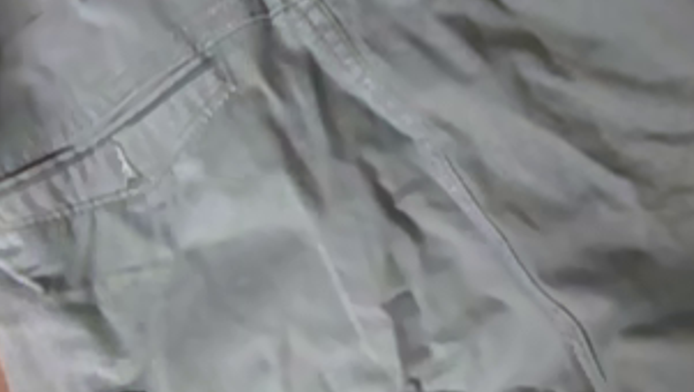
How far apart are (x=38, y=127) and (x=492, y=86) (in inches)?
8.31

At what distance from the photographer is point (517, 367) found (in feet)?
0.94

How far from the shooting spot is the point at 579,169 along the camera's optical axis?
0.27 metres

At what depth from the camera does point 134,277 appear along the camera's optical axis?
13.91 inches

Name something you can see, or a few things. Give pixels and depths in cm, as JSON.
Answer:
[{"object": "shorts", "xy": [653, 118], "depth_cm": 25.3}]

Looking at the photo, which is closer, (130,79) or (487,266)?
(487,266)

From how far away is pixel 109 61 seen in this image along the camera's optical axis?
0.34m

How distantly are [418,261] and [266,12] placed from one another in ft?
0.38

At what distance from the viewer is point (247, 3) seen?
1.012ft

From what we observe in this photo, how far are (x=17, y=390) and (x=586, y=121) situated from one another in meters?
0.30

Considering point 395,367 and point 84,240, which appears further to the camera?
point 84,240

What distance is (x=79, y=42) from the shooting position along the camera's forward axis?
34.4 centimetres

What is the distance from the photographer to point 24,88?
36.0 centimetres

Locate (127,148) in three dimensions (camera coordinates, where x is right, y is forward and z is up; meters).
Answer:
(-0.093, 0.343, 0.021)

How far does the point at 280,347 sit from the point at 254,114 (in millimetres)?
99

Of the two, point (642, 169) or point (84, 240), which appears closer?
point (642, 169)

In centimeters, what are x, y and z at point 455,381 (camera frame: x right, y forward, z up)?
(4.4, 29.9, -7.5)

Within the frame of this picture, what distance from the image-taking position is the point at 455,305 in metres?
0.29
